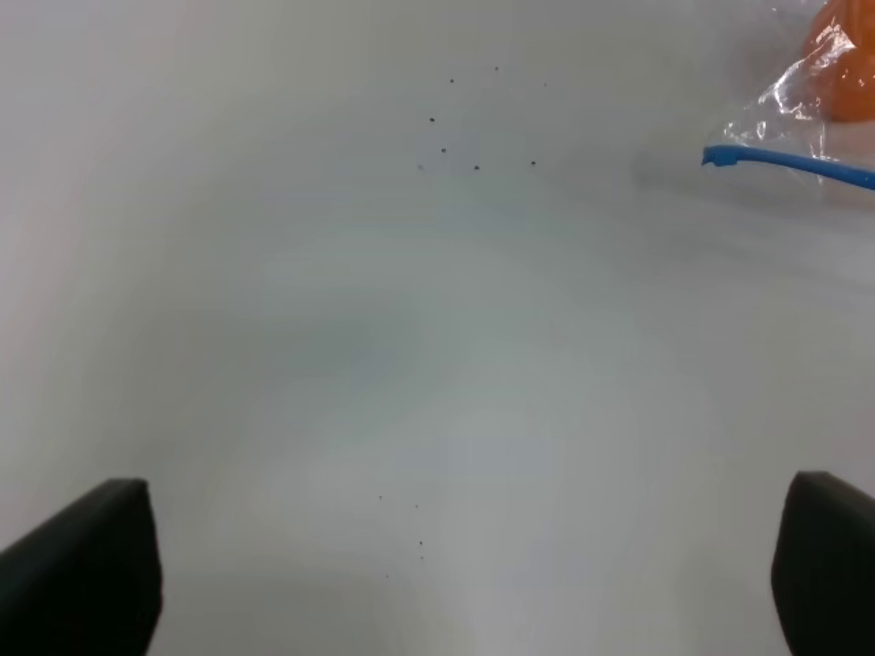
### Vertical misalignment, gripper frame, to the orange seen at <848, 70>: how much and which way (inches)? Reply in plain English.
Move 1.1 inches up.

### If the gripper were to line up with the orange seen at <848, 70>, would it shift left or right? Reply in plain English.
Right!

### Along the direction of approach, how far does the orange seen at <848, 70> lie ahead of the tips (inches)? Reply in plain English.
It's 15.3 inches.

